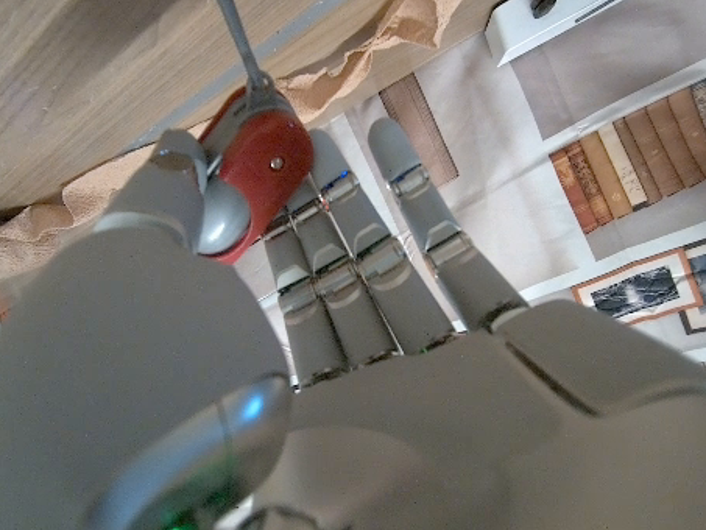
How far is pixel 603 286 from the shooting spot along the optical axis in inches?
18.54

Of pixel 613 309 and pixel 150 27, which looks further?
pixel 613 309

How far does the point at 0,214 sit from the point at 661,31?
706 millimetres

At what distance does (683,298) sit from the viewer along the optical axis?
1.480 feet

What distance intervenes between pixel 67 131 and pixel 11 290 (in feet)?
1.994

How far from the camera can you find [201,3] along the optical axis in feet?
0.599

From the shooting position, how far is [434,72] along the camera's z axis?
1.559 feet

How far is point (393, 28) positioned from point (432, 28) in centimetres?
3.5

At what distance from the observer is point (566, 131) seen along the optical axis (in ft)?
1.488

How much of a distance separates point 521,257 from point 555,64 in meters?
0.220

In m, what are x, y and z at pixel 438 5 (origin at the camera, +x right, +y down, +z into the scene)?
(0.055, -0.158, 0.237)

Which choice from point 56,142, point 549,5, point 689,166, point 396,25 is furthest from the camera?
point 689,166

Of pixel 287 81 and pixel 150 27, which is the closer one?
pixel 150 27

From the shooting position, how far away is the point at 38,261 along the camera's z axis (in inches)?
12.95

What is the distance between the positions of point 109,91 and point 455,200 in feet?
1.355

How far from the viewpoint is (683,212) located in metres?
0.437

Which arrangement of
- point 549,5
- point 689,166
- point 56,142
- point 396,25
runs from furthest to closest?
1. point 689,166
2. point 549,5
3. point 396,25
4. point 56,142

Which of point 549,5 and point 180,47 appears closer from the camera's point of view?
point 180,47

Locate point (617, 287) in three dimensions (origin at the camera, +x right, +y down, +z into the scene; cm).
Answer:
(33.3, 2.7, 46.7)

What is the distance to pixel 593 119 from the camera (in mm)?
446

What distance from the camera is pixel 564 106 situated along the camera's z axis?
1.477 feet

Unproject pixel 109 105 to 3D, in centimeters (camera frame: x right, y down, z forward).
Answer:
(-16.7, -10.0, 22.6)

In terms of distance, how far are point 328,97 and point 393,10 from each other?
8.0 cm
